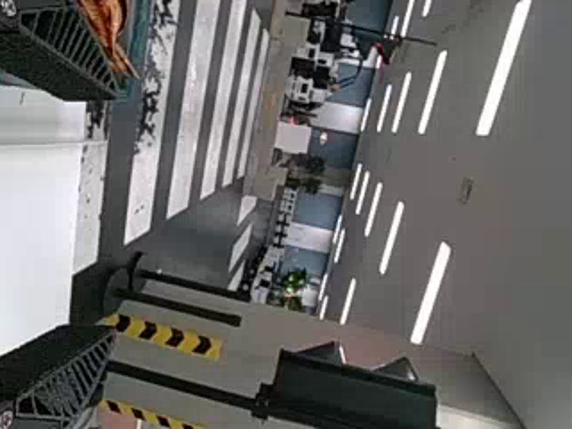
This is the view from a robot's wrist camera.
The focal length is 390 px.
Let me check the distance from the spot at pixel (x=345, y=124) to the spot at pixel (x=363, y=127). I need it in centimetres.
The 3D distance between the spot at pixel (x=345, y=124) and the spot at pixel (x=363, y=127) comes to 95 cm.
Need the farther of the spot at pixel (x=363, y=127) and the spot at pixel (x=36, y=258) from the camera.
Between the spot at pixel (x=363, y=127) and the spot at pixel (x=36, y=258), the one lying at greater depth is the spot at pixel (x=363, y=127).
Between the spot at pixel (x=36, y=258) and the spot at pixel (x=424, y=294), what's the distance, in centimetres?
From the spot at pixel (x=36, y=258) to the spot at pixel (x=424, y=294) it is 444 cm.
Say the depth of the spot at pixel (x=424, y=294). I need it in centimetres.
The spot at pixel (x=424, y=294) has a depth from the camera of 448 cm.
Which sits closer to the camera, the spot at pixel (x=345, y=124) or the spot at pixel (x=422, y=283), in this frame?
Out of the spot at pixel (x=345, y=124) and the spot at pixel (x=422, y=283), closest to the camera is the spot at pixel (x=422, y=283).
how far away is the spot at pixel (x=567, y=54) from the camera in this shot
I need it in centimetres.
The spot at pixel (x=567, y=54) has a depth from the camera of 287 cm.
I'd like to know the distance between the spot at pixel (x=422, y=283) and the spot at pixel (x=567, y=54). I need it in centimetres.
In the real scene, the spot at pixel (x=422, y=283) and the spot at pixel (x=567, y=54) are separated by 271 cm, point to point.
